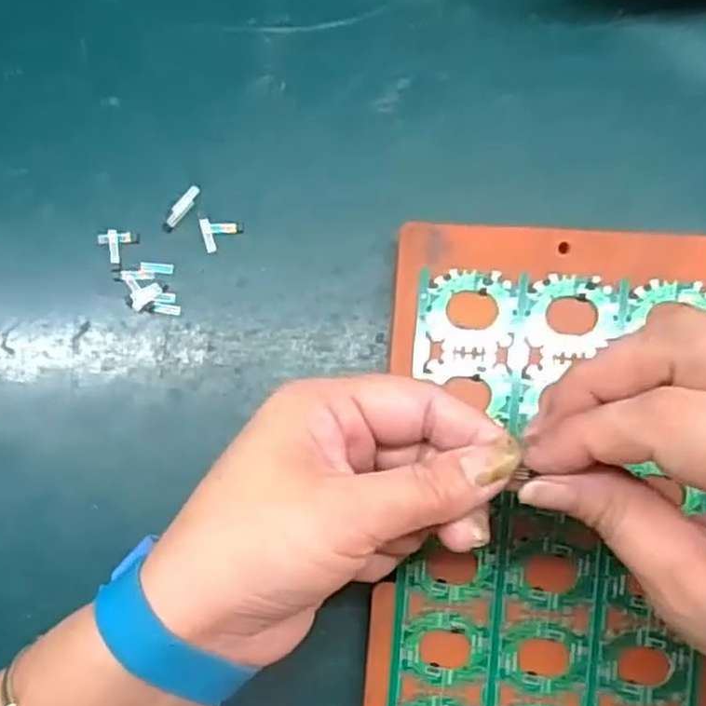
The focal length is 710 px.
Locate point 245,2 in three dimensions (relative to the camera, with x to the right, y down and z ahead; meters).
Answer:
(-0.050, -0.142, 0.352)

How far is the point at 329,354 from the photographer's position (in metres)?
0.32

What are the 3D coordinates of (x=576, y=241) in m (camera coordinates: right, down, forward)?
(0.088, -0.038, 0.314)

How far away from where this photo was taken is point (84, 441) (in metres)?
0.30

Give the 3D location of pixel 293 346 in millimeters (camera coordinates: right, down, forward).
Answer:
(-27, 2, 316)

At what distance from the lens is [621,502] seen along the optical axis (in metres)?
0.20

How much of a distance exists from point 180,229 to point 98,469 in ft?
0.36

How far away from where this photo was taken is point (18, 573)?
292 millimetres

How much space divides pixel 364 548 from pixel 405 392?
5.4 centimetres

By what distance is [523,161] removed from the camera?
33.6 cm

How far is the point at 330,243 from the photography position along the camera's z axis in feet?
1.08

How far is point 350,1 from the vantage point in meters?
0.35

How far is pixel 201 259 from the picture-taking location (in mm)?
325

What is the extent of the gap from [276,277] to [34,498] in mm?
145

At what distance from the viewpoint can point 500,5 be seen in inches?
13.74
